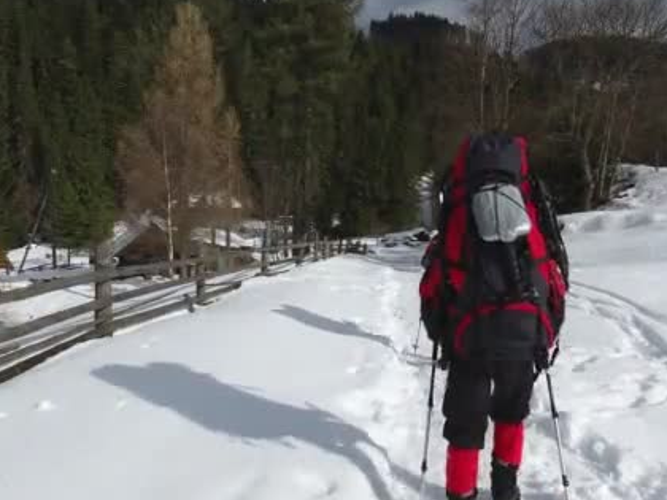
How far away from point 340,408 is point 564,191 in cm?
2690

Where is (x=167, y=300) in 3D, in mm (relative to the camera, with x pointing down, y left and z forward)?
(1008, 3289, 10451)

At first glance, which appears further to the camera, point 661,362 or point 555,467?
point 661,362

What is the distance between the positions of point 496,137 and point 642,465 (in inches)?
86.7

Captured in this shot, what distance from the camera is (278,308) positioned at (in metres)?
7.76

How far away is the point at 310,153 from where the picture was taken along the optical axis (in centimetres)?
2816

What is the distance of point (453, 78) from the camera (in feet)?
74.3

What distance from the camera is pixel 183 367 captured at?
196 inches

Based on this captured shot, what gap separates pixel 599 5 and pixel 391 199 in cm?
3839

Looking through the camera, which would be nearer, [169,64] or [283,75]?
[169,64]

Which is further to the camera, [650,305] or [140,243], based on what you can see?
[140,243]

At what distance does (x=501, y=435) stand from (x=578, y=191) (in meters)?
27.2

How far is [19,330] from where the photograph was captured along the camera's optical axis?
5.00 meters

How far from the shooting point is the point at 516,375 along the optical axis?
252cm

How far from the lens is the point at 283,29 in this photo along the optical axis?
2583cm

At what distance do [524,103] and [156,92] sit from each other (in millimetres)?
15871

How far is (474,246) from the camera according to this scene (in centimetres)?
245

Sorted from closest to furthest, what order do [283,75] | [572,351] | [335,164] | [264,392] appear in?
1. [264,392]
2. [572,351]
3. [283,75]
4. [335,164]

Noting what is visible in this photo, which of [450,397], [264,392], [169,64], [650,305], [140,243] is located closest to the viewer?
[450,397]

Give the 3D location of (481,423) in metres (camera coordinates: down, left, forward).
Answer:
(0.85, -0.73, 2.55)

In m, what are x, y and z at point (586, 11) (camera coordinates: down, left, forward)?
(-10.41, -11.07, 22.71)

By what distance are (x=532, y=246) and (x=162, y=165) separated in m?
19.4

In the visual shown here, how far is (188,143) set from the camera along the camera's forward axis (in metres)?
20.0
